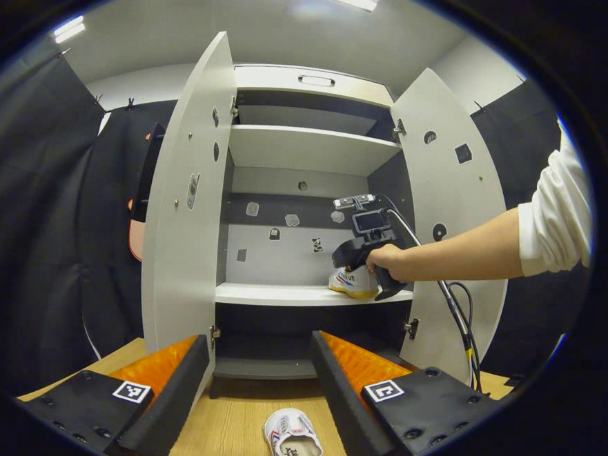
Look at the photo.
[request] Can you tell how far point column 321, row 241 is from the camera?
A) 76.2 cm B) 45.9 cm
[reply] A) 76.2 cm
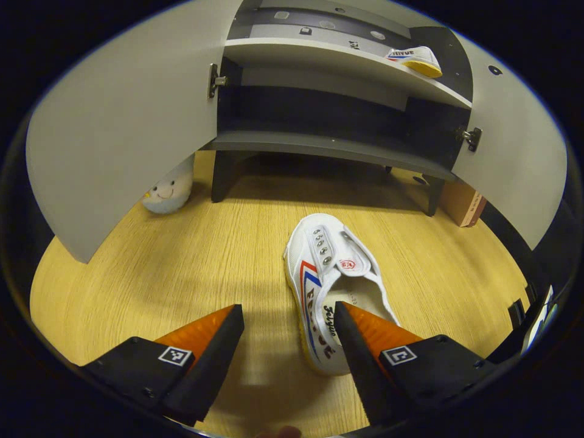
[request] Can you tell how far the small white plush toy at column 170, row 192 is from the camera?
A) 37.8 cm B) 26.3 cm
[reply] B) 26.3 cm
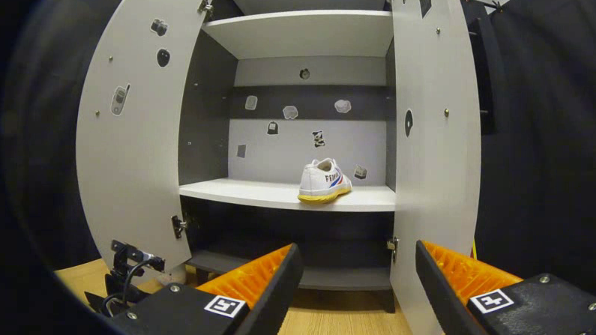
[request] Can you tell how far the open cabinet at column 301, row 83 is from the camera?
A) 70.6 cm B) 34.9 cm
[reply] A) 70.6 cm
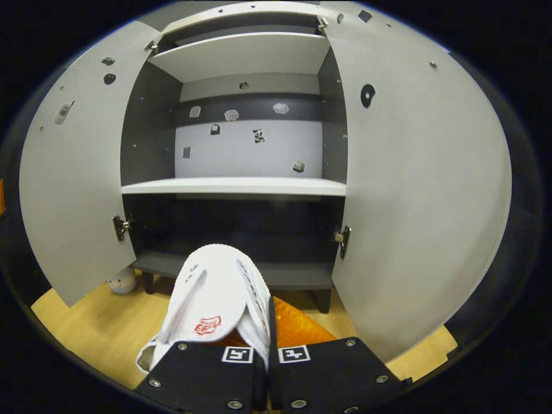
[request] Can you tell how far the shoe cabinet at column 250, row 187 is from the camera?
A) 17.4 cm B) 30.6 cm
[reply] B) 30.6 cm
